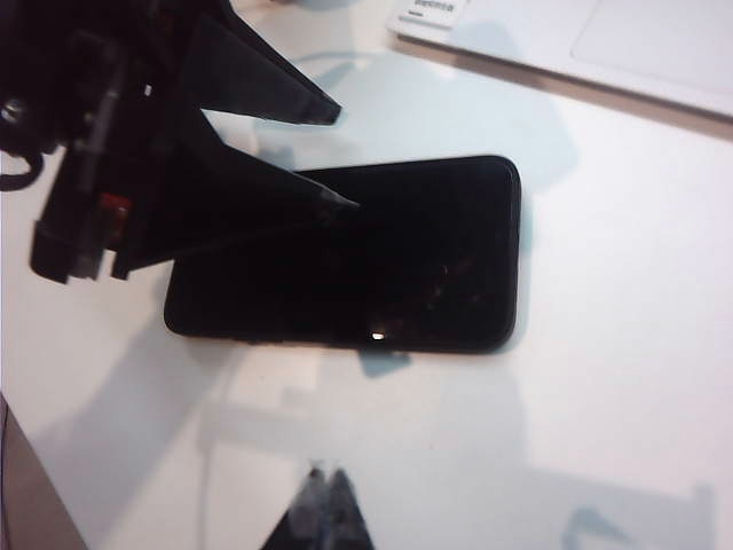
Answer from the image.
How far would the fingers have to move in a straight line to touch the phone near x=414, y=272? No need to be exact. 5 inches.
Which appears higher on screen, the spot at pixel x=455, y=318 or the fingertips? In the photo, the spot at pixel x=455, y=318 appears higher than the fingertips.
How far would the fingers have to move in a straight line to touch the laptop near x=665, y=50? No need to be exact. 8 inches.
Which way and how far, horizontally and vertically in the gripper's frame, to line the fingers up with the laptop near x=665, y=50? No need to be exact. Right by 5 inches and up by 2 inches.
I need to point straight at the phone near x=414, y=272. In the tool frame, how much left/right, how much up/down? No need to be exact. Right by 1 inch and down by 1 inch.
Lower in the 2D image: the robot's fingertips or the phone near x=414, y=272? In the 2D image, the robot's fingertips appear lower than the phone near x=414, y=272.
